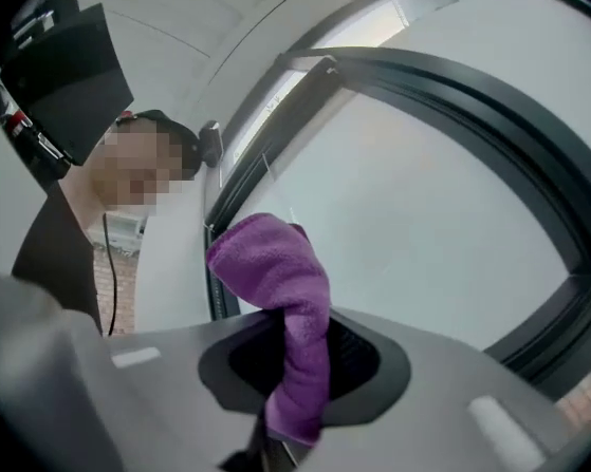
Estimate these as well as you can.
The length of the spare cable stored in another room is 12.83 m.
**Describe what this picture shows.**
A wide-angle view shows a purple cloth in front of a dark opening in a grey surface, with a black-framed pane behind it and a person in a dark cap, face pixelated, on the left.

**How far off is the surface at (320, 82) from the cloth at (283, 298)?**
68.1 cm.

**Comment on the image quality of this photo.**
The photo is fairly bright but a little soft, with strong wide-angle distortion.

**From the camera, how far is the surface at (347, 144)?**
38.8 cm.

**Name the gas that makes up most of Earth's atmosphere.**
Nitrogen

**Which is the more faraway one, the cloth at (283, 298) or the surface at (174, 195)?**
The surface at (174, 195).

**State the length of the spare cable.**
12.83 m

